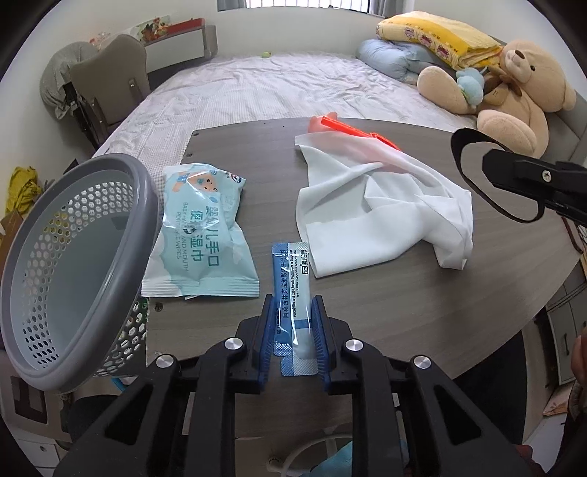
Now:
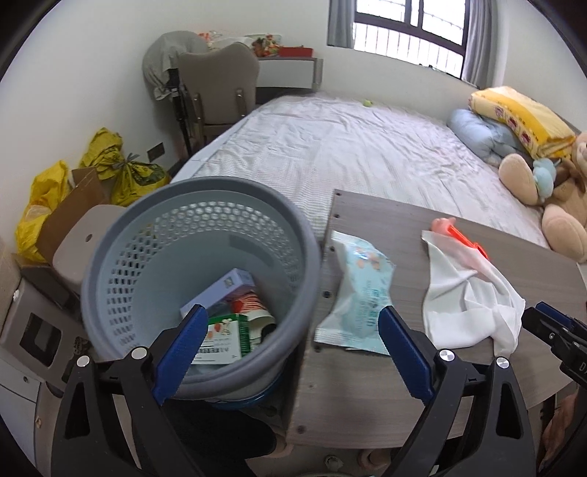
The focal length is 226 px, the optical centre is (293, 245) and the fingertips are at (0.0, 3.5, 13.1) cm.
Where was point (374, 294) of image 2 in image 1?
[194, 217]
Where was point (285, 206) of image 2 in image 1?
[126, 163]
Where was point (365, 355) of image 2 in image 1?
[216, 302]
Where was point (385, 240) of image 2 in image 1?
[248, 161]
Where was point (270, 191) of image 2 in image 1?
[119, 156]
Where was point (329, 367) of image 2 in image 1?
[175, 328]
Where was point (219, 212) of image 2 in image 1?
[93, 198]
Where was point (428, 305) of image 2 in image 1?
[306, 216]
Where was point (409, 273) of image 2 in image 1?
[278, 186]
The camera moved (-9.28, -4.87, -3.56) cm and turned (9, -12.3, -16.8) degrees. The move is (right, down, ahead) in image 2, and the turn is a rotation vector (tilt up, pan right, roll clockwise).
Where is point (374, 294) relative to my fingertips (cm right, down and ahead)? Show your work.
In image 1: (194, 217)
Lens distortion: too large to triangulate
Estimated depth ≈ 17.2 cm
Right of the camera ≈ 6.5 cm
Down from the camera ≈ 3.9 cm
Offset = (right, down, depth) − fingertips = (6.5, 3.9, 17.2) − (0.0, 3.5, 13.1) = (6.5, 0.4, 4.1) cm
Between the fingers? no
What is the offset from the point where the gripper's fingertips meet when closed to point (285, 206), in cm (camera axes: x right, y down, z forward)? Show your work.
In image 1: (126, 163)
Lens distortion: too large to triangulate
Estimated depth ≈ 25.0 cm
Right of the camera = (x − centre x) × depth / focal length = (285 − 293) × 25.0 / 226 = -0.9 cm
Down from the camera = (y − centre y) × depth / focal length = (206 − 245) × 25.0 / 226 = -4.3 cm
Offset = (right, down, depth) − fingertips = (-0.9, -4.3, 25.0) − (0.0, 3.5, 13.1) = (-0.9, -7.8, 11.9) cm
Between the fingers? no
